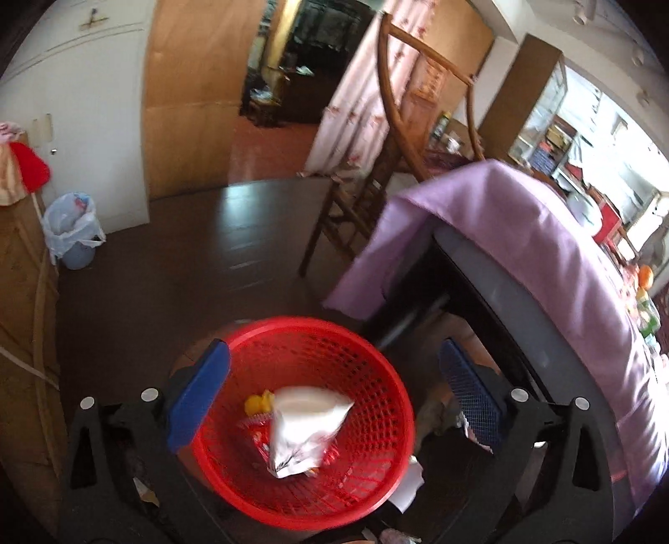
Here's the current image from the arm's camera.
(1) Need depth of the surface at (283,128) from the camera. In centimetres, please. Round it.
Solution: 253 centimetres
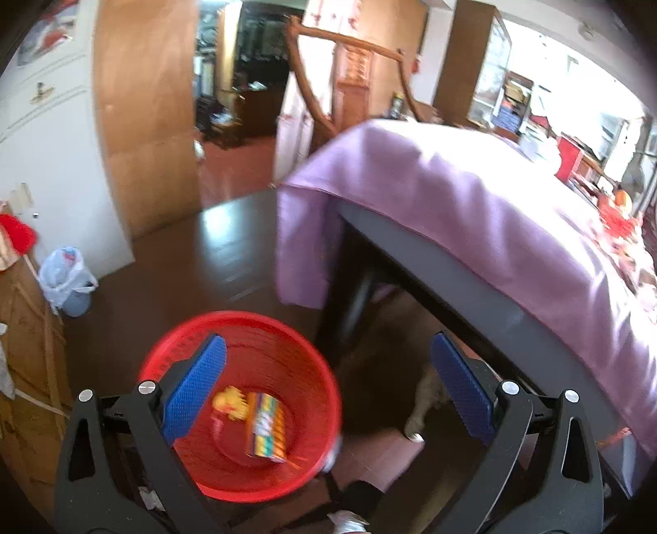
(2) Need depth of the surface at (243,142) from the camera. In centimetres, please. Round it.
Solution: 266 centimetres
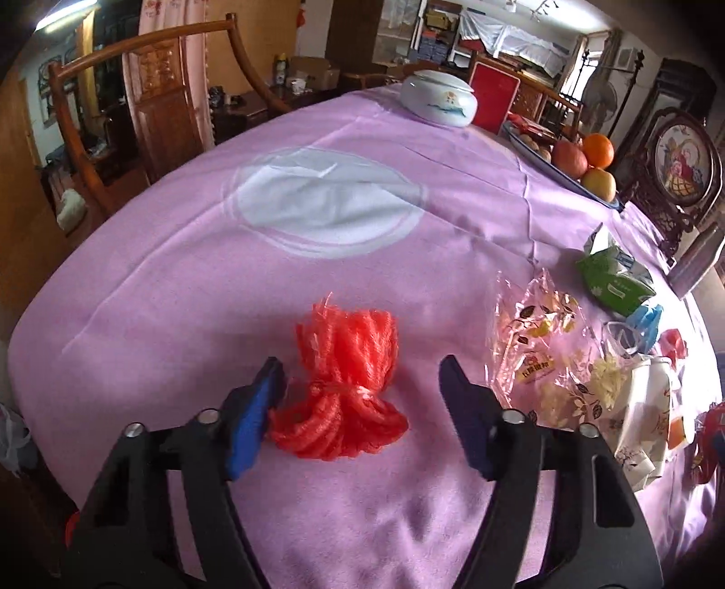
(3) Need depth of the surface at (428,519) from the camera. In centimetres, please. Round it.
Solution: 8 centimetres
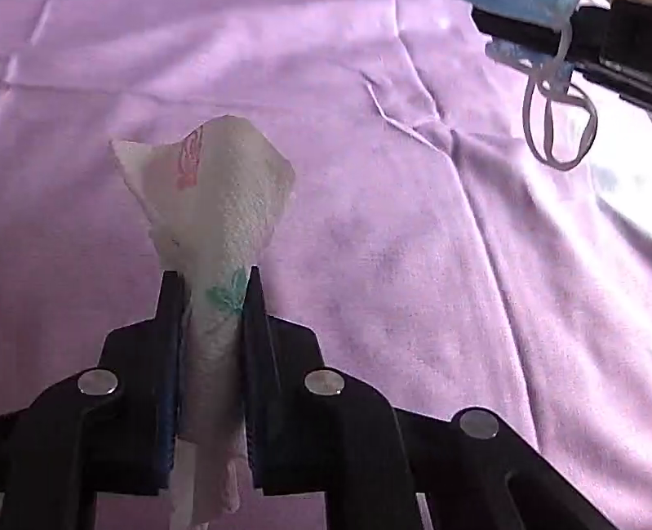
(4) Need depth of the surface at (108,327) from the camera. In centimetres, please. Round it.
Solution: 16 centimetres
